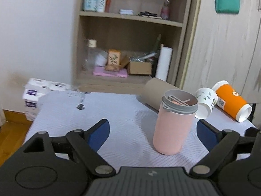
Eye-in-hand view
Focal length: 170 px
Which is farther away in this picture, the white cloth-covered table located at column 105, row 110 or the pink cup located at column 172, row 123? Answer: The white cloth-covered table sits farther back.
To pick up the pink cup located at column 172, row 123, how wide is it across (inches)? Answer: About 2.3in across.
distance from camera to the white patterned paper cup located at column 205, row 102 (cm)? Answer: It's about 41.6cm away.
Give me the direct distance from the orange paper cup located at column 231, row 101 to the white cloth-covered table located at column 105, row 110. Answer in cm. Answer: Close to 36.2cm.
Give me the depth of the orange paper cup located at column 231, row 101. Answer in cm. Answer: 45.7cm from the camera.
